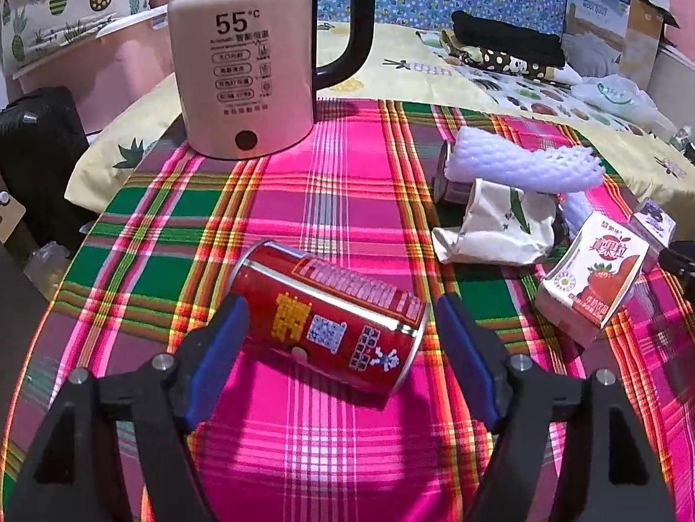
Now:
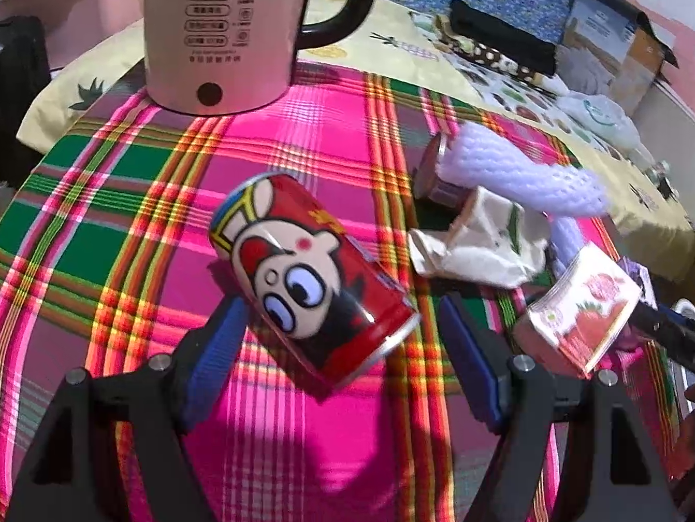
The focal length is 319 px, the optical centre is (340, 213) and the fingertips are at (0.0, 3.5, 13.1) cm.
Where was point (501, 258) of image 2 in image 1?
[513, 238]
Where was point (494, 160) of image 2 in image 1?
[488, 154]
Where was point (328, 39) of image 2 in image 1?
[339, 77]
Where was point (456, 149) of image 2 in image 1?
[456, 151]
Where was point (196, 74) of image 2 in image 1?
[231, 125]
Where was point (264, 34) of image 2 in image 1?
[284, 83]
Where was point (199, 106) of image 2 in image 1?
[239, 151]
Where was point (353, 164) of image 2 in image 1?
[378, 181]
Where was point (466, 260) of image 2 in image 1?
[480, 244]
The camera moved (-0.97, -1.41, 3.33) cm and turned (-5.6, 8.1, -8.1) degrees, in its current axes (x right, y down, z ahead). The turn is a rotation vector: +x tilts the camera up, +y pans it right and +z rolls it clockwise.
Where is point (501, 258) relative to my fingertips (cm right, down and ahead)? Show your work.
Same point in image 1: (513, 238)
Lens distortion: large, but it mostly cancels out here
Without the rotation = (513, 238) rotated by (5.6, -8.1, 8.1) degrees = (455, 226)
Parallax in x = 455 − 501 = -46 px
Pixels from centre = 455 − 340 = 115 px
Depth = (focal length × move right − pixels from centre × move ahead) / parallax = (319 × (-0.97) − 115 × 3.33) / (-46) = (-309.43 − 382.95) / (-46) = -692.38 / (-46) = 15.1 cm
Right of the camera ≈ 8.5 cm
Down from the camera ≈ 2.4 cm
Offset = (right, down, depth) − fingertips = (8.5, 2.4, 15.1) − (0.0, 3.5, 13.1) = (8.5, -1.1, 2.0) cm
Would closing now pinch that exact spot? no
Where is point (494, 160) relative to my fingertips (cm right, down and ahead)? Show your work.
Same point in image 1: (488, 154)
Lens distortion: large, but it mostly cancels out here
Without the rotation = (488, 154) rotated by (5.6, -8.1, 8.1) degrees = (447, 143)
Parallax in x = 447 − 494 = -47 px
Pixels from centre = 447 − 340 = 107 px
Depth = (focal length × move right − pixels from centre × move ahead) / parallax = (319 × (-0.97) − 107 × 3.33) / (-47) = (-309.43 − 356.31) / (-47) = -665.74 / (-47) = 14.2 cm
Right of the camera ≈ 7.6 cm
Down from the camera ≈ -2.6 cm
Offset = (right, down, depth) − fingertips = (7.6, -2.6, 14.2) − (0.0, 3.5, 13.1) = (7.6, -6.1, 1.1) cm
Would closing now pinch that exact spot? no
